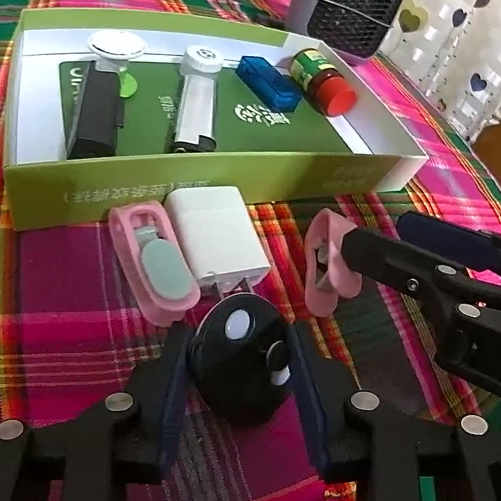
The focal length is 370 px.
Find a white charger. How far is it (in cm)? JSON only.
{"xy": [212, 225], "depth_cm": 14.2}
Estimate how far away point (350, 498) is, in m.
0.11
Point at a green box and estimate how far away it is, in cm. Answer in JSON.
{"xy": [66, 198], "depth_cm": 12.5}
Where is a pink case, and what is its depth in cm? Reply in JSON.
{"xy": [159, 311], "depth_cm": 11.7}
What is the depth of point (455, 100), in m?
0.81
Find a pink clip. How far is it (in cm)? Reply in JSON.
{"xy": [328, 227], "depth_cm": 16.2}
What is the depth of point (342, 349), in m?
0.15
